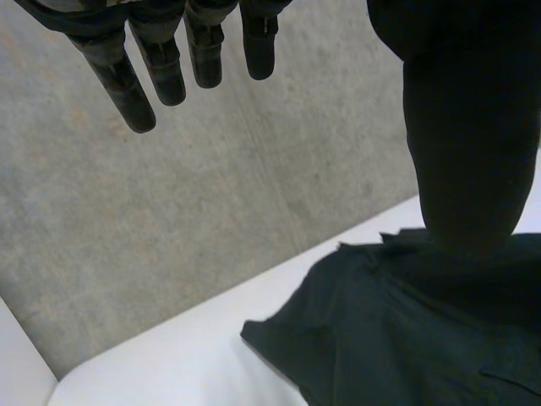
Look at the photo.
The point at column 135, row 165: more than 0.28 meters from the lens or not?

yes

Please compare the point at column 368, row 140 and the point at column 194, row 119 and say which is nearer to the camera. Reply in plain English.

Looks like the point at column 194, row 119.

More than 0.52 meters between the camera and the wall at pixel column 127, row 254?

yes

